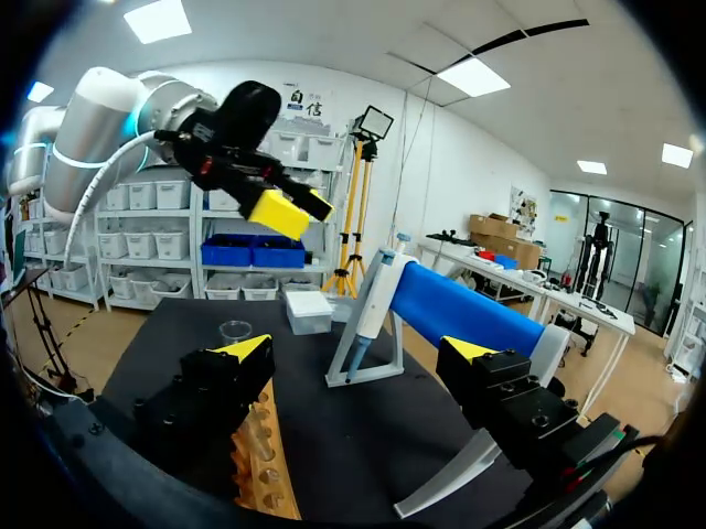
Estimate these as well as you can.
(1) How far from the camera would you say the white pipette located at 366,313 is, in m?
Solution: 0.297 m
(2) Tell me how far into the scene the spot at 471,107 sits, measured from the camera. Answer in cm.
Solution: 232.0 cm
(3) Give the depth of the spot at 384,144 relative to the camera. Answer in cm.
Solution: 241.3 cm
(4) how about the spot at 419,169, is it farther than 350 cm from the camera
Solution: No
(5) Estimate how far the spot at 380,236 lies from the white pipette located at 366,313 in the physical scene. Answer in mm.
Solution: 2398 mm
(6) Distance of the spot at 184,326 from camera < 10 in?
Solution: No
